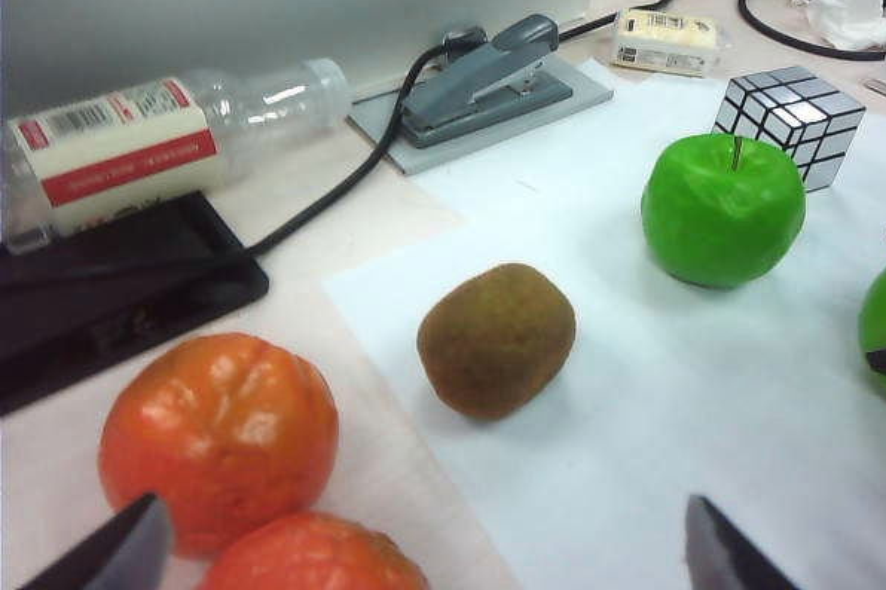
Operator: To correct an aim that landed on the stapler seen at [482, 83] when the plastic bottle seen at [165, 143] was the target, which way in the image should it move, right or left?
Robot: left
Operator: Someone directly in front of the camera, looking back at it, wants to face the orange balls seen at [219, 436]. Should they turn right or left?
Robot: right
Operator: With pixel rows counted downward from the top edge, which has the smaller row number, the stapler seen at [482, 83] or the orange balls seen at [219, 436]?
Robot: the stapler
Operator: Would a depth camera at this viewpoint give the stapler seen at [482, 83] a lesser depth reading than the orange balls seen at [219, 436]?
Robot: no
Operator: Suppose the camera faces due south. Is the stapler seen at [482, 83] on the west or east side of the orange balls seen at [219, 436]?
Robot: west
